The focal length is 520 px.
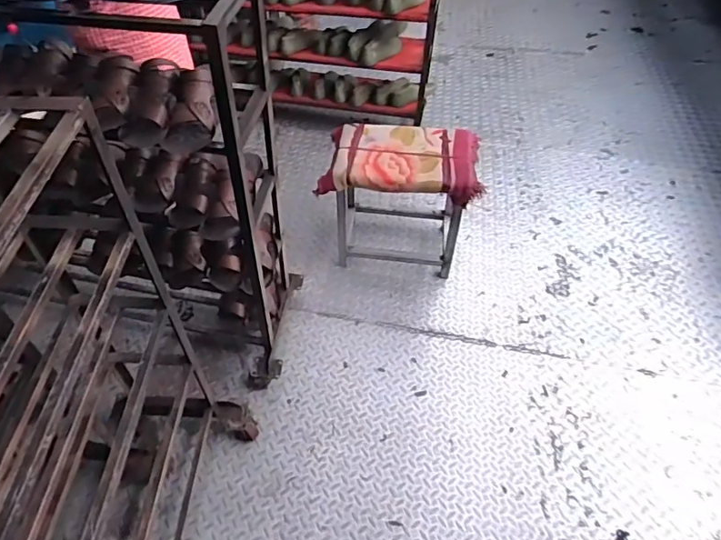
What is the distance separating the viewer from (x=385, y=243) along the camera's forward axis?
2073mm

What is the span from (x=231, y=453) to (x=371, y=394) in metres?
0.452

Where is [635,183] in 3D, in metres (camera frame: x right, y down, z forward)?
(1.158, -0.391, 2.369)

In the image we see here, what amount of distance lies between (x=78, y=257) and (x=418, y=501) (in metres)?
1.178

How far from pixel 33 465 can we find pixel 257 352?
43.39 inches

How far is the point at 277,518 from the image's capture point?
58.18 inches

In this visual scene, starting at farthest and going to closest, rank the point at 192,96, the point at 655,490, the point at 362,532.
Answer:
the point at 655,490 → the point at 362,532 → the point at 192,96

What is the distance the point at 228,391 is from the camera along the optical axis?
168.7 centimetres

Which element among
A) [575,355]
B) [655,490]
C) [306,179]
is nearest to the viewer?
[655,490]

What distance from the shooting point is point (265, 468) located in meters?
1.538

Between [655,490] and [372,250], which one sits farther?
[372,250]

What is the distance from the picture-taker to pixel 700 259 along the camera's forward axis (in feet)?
6.979

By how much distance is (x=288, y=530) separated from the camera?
1.461 meters

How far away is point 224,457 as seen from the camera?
5.073 ft

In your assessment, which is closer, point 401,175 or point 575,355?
point 401,175

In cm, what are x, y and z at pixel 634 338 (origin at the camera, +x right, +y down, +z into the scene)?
(89.2, 20.9, 191.2)

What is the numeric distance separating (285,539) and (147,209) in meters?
0.933

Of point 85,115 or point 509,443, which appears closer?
point 85,115

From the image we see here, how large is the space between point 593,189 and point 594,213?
5.35 inches

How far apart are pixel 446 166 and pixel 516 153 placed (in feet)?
2.894

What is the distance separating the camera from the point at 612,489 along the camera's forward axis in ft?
5.336

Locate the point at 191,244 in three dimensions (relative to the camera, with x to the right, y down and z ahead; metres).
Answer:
(-0.468, -0.074, 1.380)

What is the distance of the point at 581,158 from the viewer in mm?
2390
